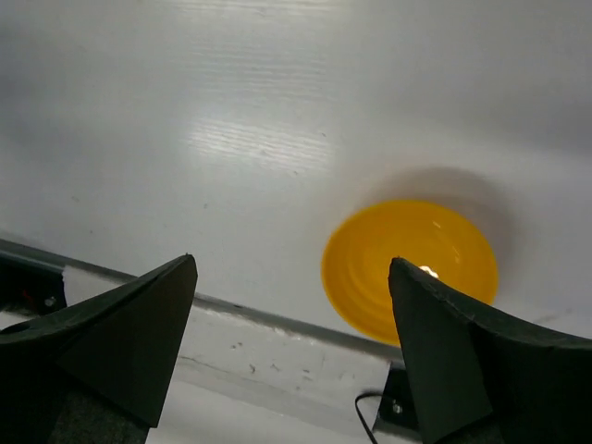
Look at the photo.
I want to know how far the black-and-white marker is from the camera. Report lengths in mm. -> I don't see a black-and-white marker.
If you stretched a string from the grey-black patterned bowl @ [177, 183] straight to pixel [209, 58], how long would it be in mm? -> This photo doesn't show any grey-black patterned bowl.
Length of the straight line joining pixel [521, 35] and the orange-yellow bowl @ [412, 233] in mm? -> 154 millimeters
